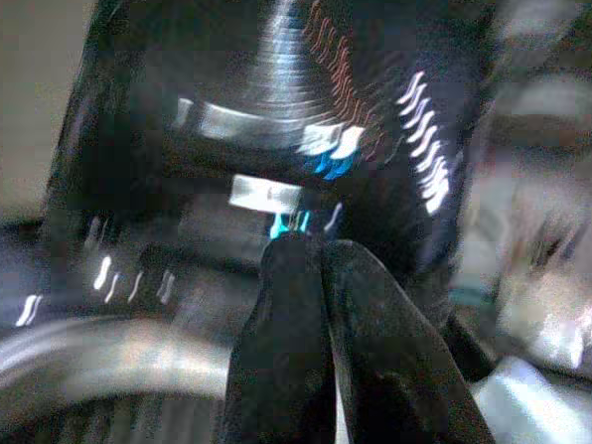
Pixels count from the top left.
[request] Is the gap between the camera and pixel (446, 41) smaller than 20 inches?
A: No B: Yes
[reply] B
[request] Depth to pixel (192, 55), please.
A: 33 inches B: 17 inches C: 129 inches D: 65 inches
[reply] B
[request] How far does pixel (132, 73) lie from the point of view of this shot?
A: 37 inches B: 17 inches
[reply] B
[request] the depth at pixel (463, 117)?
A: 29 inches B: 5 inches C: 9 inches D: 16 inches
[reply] D
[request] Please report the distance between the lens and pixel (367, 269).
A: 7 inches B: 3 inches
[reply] B
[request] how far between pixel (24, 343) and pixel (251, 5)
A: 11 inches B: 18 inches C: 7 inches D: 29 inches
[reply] B
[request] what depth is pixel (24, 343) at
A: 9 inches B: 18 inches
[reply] B
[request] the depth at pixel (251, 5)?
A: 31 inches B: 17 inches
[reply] B
